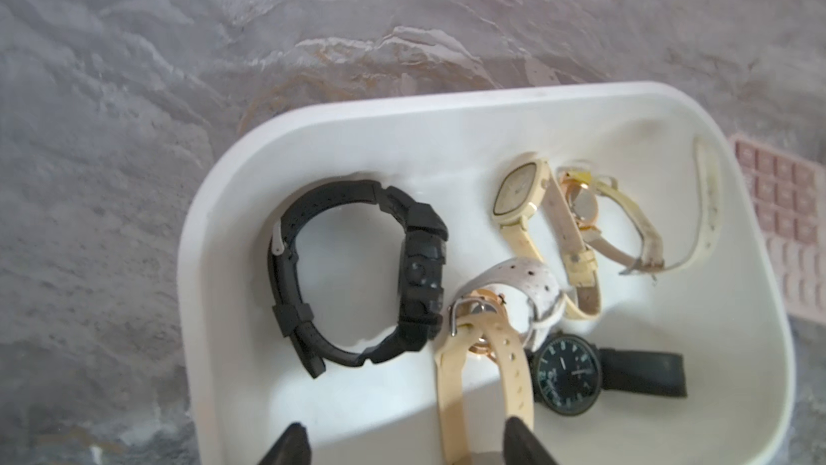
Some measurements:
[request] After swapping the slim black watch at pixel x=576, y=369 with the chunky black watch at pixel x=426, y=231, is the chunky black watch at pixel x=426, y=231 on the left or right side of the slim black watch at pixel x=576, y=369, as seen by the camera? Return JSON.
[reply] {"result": "right"}
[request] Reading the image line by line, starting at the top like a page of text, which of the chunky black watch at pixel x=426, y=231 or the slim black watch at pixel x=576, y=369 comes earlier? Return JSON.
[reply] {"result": "the chunky black watch"}
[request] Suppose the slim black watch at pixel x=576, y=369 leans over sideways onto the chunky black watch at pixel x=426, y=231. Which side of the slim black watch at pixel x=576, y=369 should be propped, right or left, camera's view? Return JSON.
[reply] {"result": "left"}
